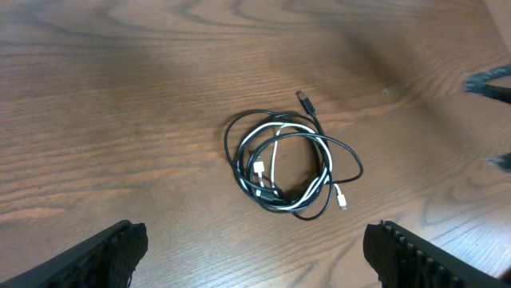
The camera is 36 centimetres above the table.
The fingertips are 27 centimetres off the table.
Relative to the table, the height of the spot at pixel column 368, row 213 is 0 centimetres.
